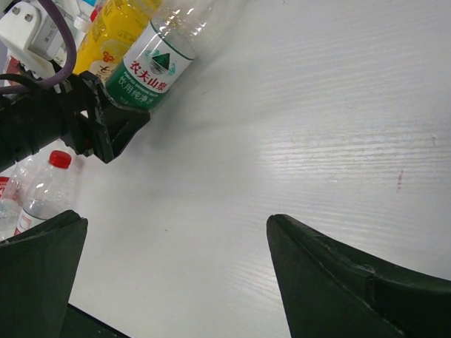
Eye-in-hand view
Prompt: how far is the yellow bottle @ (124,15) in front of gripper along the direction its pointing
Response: 286 mm from the fingertips.

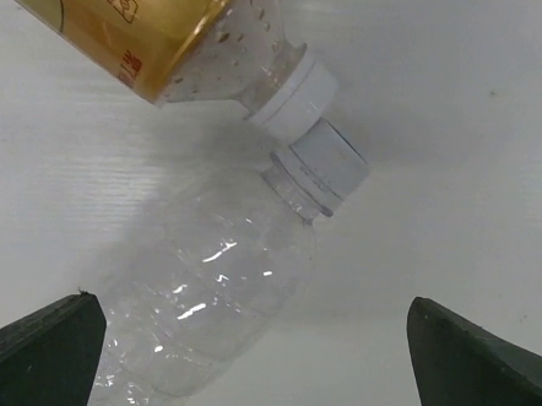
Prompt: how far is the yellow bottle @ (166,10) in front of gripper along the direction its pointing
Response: 58 mm from the fingertips.

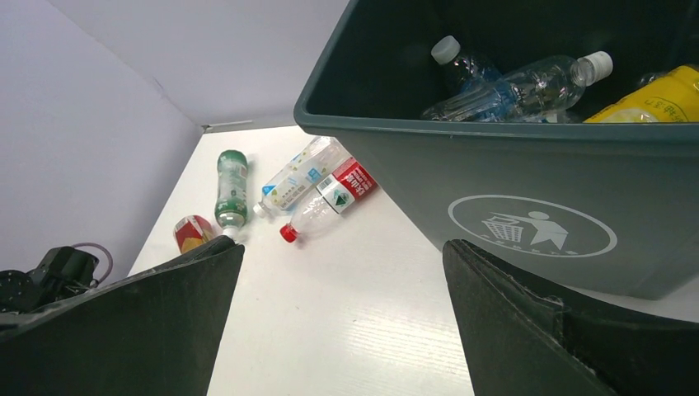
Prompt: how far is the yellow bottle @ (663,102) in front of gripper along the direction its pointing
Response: 151 mm from the fingertips.

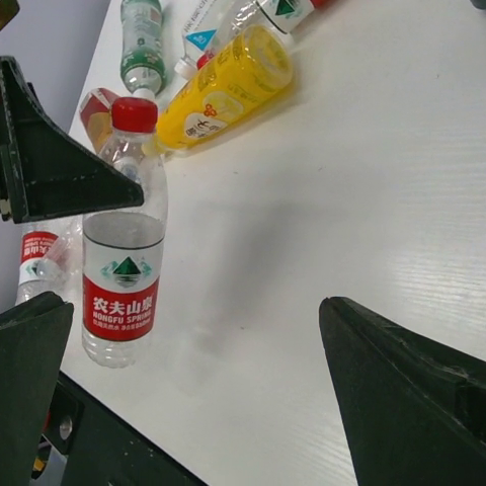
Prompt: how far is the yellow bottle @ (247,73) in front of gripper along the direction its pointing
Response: 310 mm from the fingertips.

